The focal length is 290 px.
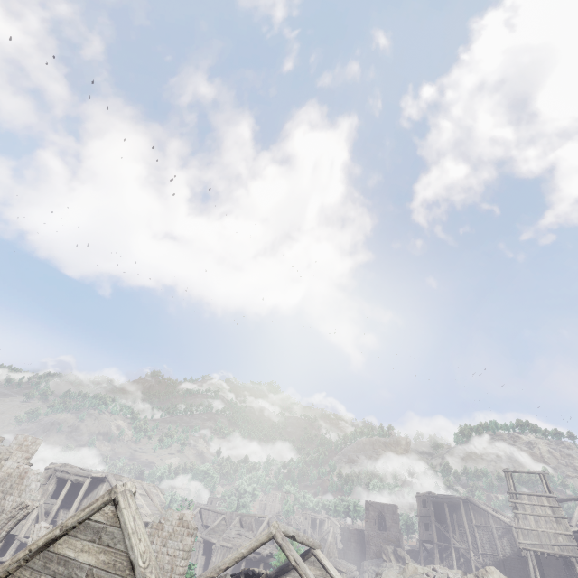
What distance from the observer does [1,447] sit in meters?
20.3

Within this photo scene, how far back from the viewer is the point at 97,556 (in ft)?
21.1

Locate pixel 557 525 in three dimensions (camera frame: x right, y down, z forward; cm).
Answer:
(2140, 1881, 2302)

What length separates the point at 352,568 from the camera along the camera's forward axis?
35500 millimetres

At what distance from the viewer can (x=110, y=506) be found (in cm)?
708

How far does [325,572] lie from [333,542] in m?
29.5

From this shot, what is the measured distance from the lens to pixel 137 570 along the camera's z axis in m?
5.86

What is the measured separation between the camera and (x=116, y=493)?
732 cm

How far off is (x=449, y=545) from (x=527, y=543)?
21.9 m

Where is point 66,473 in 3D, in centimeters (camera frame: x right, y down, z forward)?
(-2259, 1874, 2933)

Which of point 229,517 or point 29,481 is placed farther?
point 229,517

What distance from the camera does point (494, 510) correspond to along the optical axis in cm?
4144

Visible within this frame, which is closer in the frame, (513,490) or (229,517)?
(513,490)

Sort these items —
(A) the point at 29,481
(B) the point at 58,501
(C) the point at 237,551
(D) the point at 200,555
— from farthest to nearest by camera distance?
(D) the point at 200,555, (B) the point at 58,501, (A) the point at 29,481, (C) the point at 237,551

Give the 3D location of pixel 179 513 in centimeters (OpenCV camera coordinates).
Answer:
(-623, 1274, 1641)

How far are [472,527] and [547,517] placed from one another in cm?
2256

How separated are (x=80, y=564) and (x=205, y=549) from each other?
43.8 meters

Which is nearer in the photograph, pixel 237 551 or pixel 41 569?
pixel 41 569

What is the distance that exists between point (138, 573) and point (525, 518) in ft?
106

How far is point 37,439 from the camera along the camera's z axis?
70.3ft

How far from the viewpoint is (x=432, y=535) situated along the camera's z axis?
41.5 meters

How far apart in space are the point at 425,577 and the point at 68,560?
26128 millimetres

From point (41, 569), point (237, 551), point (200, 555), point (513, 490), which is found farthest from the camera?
point (200, 555)
